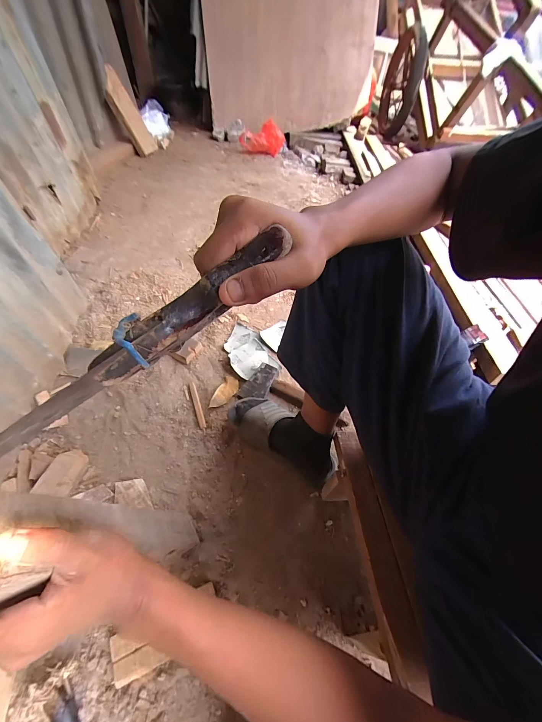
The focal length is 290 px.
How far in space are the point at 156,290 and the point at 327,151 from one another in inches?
54.74

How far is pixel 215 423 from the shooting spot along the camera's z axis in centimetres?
70.0

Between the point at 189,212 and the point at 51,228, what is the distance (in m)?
0.52

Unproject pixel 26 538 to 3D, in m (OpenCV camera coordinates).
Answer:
(-0.140, 0.102, 0.168)

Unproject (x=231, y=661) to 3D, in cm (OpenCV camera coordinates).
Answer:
(-2.9, 21.9, 21.4)

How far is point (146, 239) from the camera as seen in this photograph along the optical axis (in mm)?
1151

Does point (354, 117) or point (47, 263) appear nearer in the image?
point (47, 263)

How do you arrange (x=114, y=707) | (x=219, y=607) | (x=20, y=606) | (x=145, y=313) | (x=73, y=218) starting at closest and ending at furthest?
(x=20, y=606), (x=219, y=607), (x=114, y=707), (x=145, y=313), (x=73, y=218)

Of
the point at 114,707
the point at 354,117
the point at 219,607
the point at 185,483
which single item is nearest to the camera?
the point at 219,607

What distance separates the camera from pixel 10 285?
2.072 feet

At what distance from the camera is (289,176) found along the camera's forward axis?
1.62m

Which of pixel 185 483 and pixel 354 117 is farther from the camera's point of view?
pixel 354 117

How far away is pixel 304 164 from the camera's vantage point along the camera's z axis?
5.696 ft

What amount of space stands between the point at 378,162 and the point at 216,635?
2028 mm

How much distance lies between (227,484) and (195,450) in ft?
0.35

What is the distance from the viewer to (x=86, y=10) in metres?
0.99

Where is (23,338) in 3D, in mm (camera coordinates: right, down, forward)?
(-550, -51, 651)

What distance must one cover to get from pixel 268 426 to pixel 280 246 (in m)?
0.47

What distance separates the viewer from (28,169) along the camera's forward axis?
0.92 metres

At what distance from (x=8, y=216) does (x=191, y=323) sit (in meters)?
0.77

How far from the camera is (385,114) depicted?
2024 mm

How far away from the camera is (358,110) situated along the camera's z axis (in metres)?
1.88

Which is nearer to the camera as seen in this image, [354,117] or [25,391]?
[25,391]
